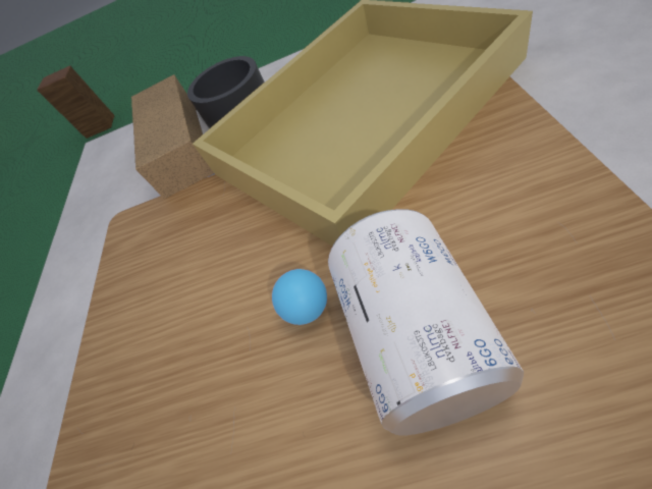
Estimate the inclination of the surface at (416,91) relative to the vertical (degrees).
90

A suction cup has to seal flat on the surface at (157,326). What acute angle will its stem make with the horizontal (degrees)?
90

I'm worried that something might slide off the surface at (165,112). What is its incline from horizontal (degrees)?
0

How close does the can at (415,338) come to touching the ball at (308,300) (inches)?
0.5

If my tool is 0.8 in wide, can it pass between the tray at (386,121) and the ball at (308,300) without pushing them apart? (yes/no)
yes

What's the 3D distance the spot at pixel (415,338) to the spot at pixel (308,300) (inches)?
3.7

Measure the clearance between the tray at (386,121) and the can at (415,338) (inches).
1.0

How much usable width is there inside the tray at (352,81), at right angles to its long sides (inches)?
7.5

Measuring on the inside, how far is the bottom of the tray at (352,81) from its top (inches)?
1.4

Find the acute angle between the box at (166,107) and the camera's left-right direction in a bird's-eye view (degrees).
68

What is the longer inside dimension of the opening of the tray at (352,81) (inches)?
10.4

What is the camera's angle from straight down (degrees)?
39

